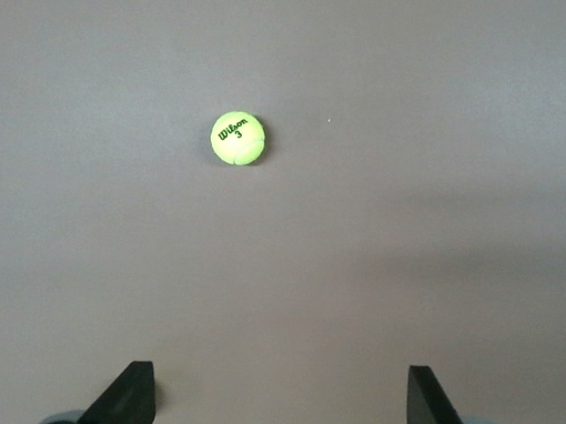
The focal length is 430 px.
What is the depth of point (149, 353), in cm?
64.8
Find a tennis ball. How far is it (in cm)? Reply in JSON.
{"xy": [236, 132], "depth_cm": 53.4}
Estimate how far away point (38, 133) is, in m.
0.597
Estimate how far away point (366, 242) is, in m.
0.615
